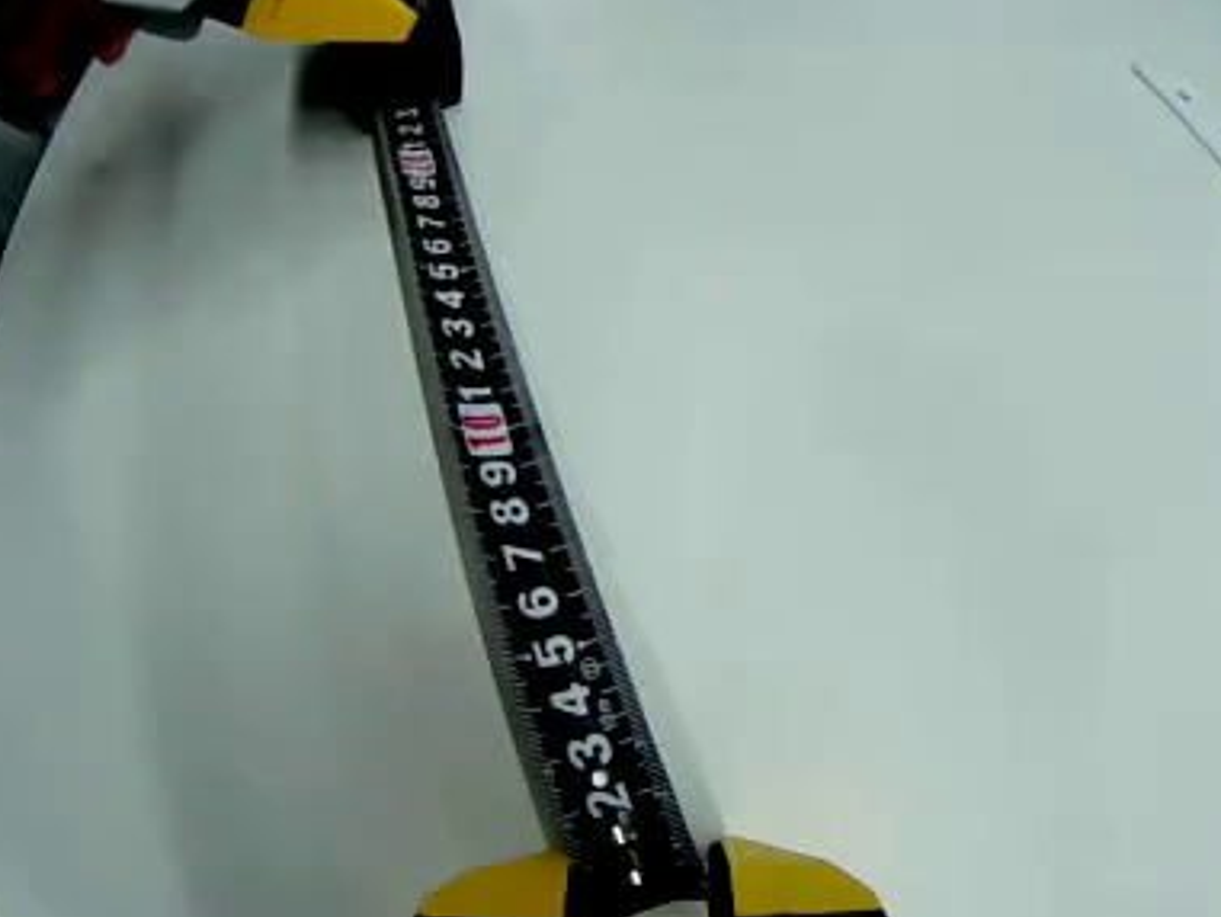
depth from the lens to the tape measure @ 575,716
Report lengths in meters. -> It's 0.117 m away.
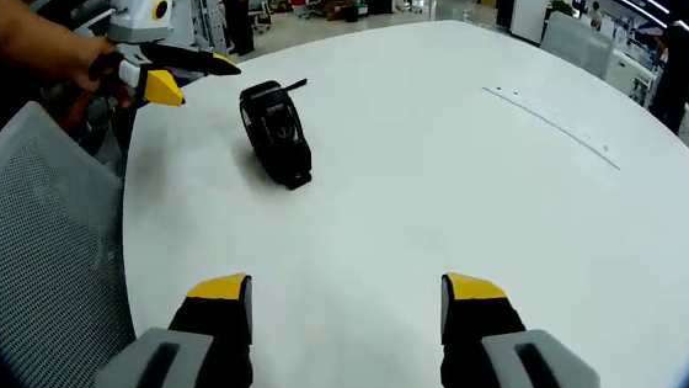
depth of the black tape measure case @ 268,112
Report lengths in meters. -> It's 0.223 m away.
